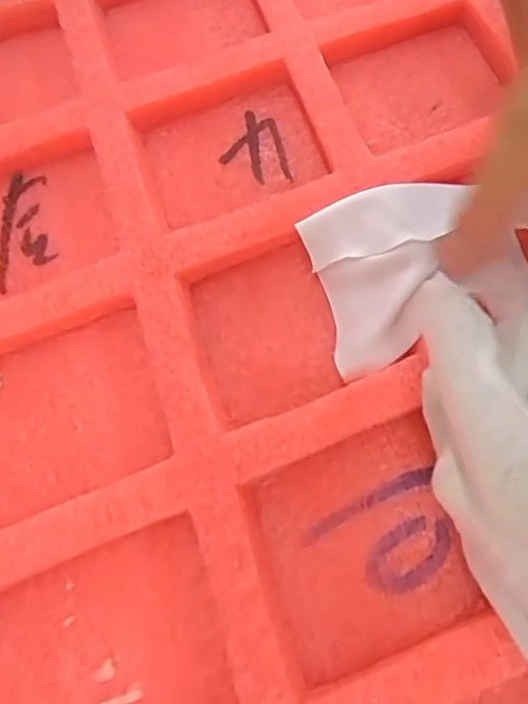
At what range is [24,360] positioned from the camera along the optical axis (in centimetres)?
22.5

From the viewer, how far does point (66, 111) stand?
0.745ft

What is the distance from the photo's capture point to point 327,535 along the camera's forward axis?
0.647ft

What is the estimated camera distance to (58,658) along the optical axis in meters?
0.20

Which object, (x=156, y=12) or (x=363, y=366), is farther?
(x=156, y=12)

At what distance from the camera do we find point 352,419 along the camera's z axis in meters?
0.19

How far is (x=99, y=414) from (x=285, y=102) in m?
0.13

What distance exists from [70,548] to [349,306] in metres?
0.10

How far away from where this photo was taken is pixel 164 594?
8.00 inches

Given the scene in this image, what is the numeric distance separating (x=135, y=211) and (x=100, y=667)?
13.4 cm

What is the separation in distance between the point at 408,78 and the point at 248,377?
0.13m

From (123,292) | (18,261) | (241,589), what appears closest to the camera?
(241,589)

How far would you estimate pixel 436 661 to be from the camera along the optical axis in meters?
0.17

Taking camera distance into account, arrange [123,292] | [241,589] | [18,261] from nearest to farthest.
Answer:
1. [241,589]
2. [123,292]
3. [18,261]

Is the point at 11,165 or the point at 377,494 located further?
the point at 11,165

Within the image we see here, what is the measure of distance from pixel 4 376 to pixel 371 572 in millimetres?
135

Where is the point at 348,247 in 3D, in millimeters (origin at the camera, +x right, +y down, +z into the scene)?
(29, -36, 199)

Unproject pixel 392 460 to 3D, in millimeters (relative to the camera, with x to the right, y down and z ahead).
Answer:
(42, 32, 198)

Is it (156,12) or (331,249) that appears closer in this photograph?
(331,249)

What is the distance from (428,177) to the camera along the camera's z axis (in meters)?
0.20

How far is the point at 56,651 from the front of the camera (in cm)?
20.5

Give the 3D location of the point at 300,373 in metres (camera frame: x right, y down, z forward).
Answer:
(0.013, 0.005, 0.208)

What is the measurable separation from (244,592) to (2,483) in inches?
3.42
